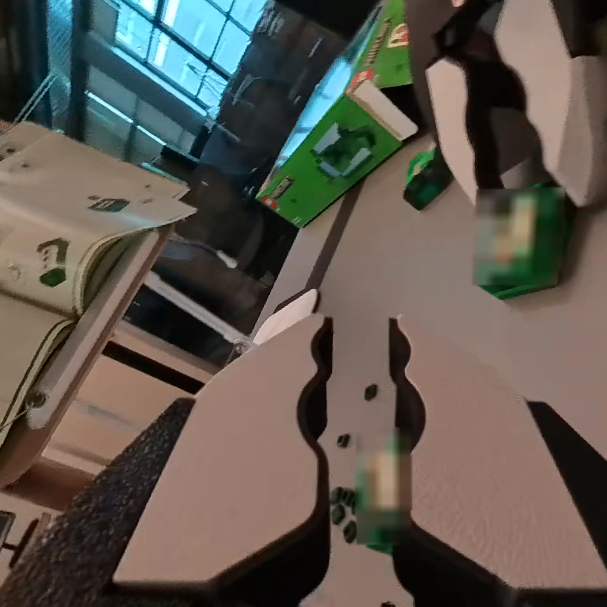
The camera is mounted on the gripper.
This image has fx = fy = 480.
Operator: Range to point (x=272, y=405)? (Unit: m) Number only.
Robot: 0.093
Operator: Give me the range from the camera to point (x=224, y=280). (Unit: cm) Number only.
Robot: 409.4
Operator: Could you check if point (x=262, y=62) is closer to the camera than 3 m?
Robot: Nope.
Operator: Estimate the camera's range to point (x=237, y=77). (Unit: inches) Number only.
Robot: 165.9
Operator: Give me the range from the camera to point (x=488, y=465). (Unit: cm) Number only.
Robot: 7.5
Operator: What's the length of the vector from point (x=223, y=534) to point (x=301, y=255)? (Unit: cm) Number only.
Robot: 58.0
